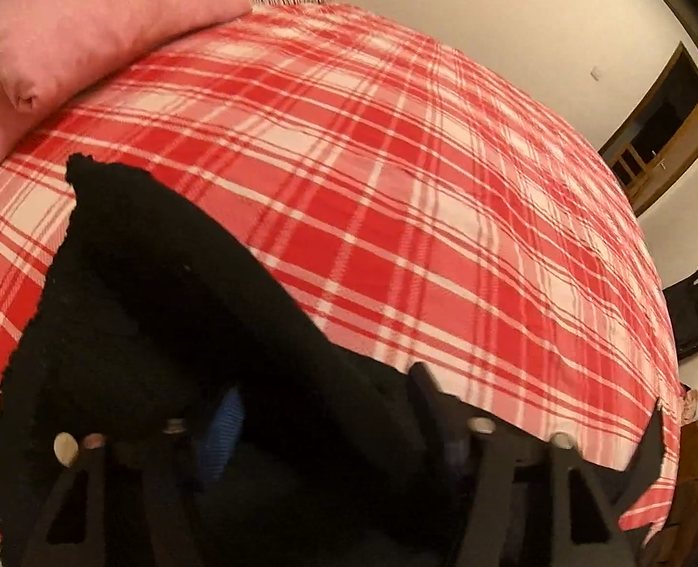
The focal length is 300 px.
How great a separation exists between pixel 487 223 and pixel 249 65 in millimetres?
345

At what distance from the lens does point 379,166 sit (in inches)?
10.03

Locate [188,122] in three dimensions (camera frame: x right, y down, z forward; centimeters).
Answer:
(-14.2, -14.9, 21.2)

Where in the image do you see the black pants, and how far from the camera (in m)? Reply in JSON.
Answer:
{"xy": [152, 300], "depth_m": 0.106}

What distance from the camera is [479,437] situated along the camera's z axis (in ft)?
0.220

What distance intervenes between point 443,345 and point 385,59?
526 mm

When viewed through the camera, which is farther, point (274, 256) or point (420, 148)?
point (420, 148)

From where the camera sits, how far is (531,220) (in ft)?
1.057

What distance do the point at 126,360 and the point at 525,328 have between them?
0.923ft

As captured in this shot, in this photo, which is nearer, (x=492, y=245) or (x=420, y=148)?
(x=492, y=245)

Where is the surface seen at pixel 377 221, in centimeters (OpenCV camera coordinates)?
(2.1, -4.7, 21.9)

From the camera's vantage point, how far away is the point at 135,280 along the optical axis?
0.104 metres

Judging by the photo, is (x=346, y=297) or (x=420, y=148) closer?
(x=346, y=297)

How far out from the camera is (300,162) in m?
0.225

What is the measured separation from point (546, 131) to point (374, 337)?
857 millimetres

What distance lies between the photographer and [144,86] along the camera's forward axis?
0.225 metres

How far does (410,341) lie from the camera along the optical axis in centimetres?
18.0

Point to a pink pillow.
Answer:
(69, 53)

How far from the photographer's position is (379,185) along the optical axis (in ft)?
0.791

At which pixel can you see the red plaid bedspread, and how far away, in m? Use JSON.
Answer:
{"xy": [408, 214], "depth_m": 0.235}
